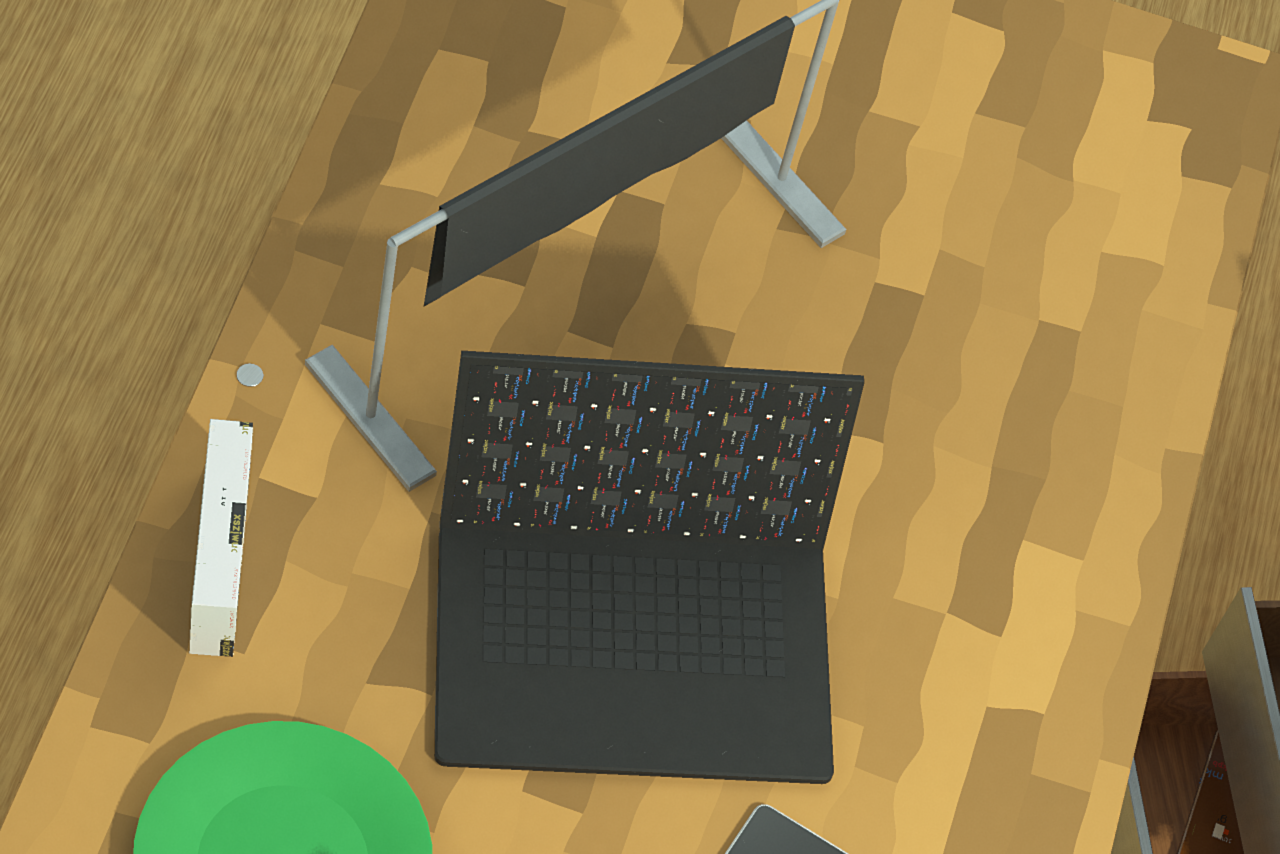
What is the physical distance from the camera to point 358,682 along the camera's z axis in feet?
9.29

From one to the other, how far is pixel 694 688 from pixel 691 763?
2.83 inches

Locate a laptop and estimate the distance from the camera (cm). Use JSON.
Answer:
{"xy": [638, 568], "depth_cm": 291.2}

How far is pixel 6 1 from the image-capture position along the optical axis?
3.94m

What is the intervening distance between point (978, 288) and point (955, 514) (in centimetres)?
25.3

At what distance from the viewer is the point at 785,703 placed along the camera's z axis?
2863 millimetres

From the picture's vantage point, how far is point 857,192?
125.09 inches

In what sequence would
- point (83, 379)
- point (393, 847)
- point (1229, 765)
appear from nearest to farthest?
point (393, 847), point (1229, 765), point (83, 379)

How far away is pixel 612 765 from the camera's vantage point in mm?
2809

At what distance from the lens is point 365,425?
2952 mm

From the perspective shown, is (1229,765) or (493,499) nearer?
(493,499)

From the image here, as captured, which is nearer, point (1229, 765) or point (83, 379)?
point (1229, 765)

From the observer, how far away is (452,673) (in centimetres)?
283.4

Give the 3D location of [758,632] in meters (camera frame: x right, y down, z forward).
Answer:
(0.104, 0.180, 2.895)

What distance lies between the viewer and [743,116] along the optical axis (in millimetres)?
2973

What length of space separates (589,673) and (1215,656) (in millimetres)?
883

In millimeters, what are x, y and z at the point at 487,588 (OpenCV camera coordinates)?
(-133, 141, 2881)

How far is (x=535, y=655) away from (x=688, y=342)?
37.0 centimetres
